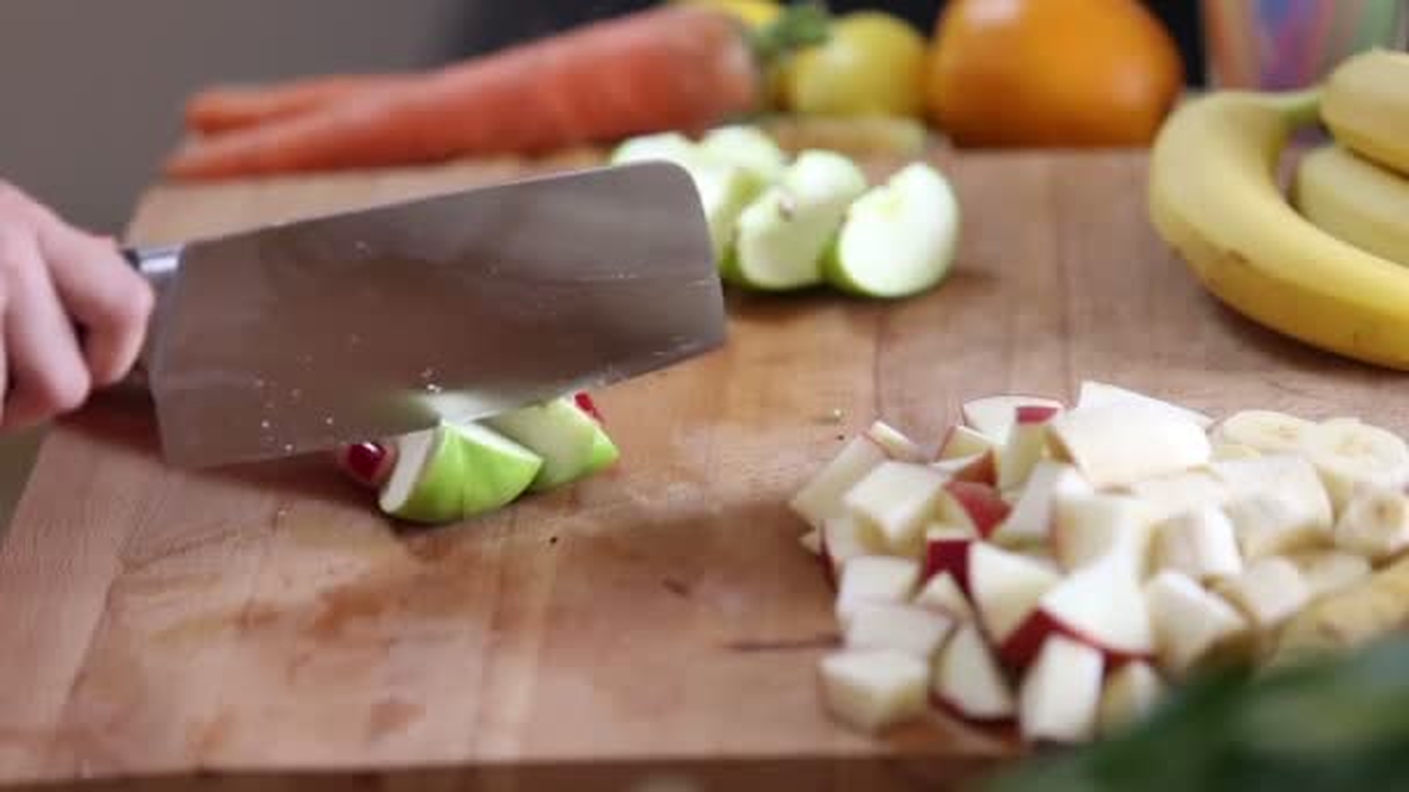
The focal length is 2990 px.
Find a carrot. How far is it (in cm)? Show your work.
Pixel: (274, 100)
Opposite edges: (186, 116), (411, 77)
Span in the image = sqrt((411 - 186)^2 + (116 - 77)^2) = 228 px
Physical span ≈ 9.9 cm
Depth = focal length * physical span / span in the image = 2990 * 9.9 / 228 = 129.8 cm
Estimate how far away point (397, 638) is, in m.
0.883
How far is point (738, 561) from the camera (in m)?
0.908
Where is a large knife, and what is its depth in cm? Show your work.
Pixel: (425, 311)
Opposite edges: (147, 371), (712, 251)
Span in the image = sqrt((712 - 147)^2 + (371 - 251)^2) = 578 px
Physical span ≈ 18.5 cm
Depth = focal length * physical span / span in the image = 2990 * 18.5 / 578 = 95.7 cm
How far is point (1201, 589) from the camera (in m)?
0.841
